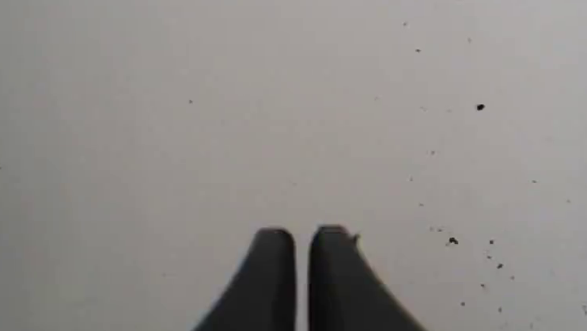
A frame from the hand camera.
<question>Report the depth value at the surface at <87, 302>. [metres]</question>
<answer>about 0.259 metres</answer>
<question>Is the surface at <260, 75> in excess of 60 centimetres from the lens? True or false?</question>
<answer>false</answer>
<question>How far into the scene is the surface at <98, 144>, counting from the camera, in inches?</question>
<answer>about 9.7 inches</answer>
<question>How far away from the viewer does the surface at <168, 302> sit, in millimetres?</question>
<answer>about 262 millimetres</answer>
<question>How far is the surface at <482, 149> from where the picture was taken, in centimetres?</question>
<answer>about 26.2 centimetres</answer>
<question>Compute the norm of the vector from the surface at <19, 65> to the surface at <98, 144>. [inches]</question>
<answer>about 1.5 inches</answer>
